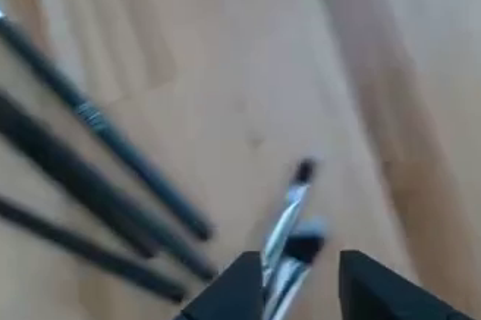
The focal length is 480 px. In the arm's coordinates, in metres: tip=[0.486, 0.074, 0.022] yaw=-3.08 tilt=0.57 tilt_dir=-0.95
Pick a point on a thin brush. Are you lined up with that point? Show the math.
Thin brush: pixel (285, 216)
Going straight down, the gripper lands at: (327, 264)
Gap right in the picture ~ -0.011 m
Gap up in the picture ~ 0.013 m
Picture right, in the arm's axes = (cos(yaw), sin(yaw)) = (cos(-3.08), sin(-3.08)) = (-0.998, -0.062)
Picture up, in the arm's axes = (-sin(yaw), cos(yaw)) = (0.062, -0.998)
Move = gap right * picture right + gap up * picture up = -0.011 * (-0.998, -0.062) + 0.013 * (0.062, -0.998) = (0.012, -0.012) m
New position = tip + move = (0.486, 0.074) + (0.012, -0.012) = (0.498, 0.062) m
Length of the move = sqrt(0.012**2 + (-0.012)**2) = 0.017 m
Lined up (within 0.02 m)? 0.017 < 0.02, so yes
